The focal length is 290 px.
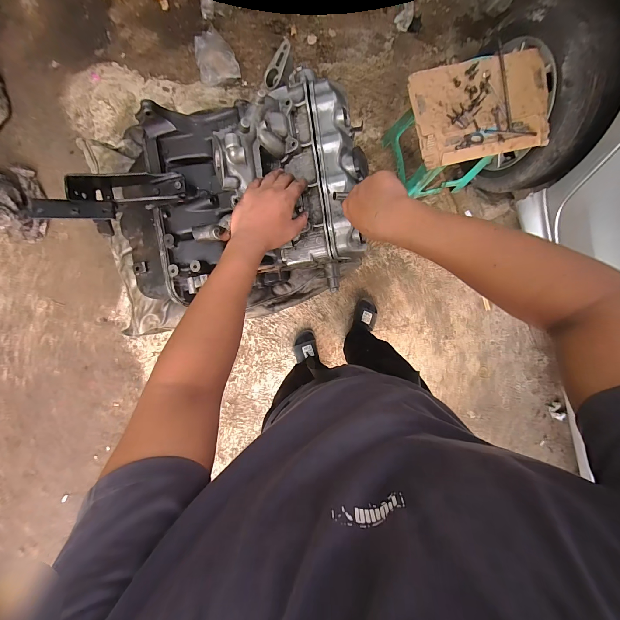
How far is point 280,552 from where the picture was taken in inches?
6.69

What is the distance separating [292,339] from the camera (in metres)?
1.323

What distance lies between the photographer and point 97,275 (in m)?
1.187

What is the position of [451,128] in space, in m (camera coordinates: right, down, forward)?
(0.428, -0.551, 0.887)

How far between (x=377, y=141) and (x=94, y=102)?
119.5 centimetres

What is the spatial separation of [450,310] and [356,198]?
3.829 ft

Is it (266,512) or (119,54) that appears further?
(119,54)

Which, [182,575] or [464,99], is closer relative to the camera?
[182,575]

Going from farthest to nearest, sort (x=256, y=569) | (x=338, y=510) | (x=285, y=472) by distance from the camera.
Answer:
1. (x=285, y=472)
2. (x=338, y=510)
3. (x=256, y=569)

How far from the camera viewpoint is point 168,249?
1.865 ft

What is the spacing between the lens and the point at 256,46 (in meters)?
1.237

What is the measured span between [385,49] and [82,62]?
1.252 meters

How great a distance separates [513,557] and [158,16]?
1812 mm

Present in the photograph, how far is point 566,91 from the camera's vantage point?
851 millimetres

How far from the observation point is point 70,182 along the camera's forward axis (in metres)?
0.495

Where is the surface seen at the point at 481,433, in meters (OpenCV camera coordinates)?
(0.831, 0.600, 1.415)

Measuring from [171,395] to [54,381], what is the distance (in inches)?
50.95

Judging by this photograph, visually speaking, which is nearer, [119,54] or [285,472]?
[285,472]

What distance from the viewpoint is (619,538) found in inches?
5.80

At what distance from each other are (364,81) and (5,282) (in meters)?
1.706

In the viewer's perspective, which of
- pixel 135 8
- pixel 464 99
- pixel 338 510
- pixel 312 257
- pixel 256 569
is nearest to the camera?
pixel 256 569

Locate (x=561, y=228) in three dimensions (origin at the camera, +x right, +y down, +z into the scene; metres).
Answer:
(0.822, -0.268, 0.955)

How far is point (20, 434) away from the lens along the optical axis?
1.170 m
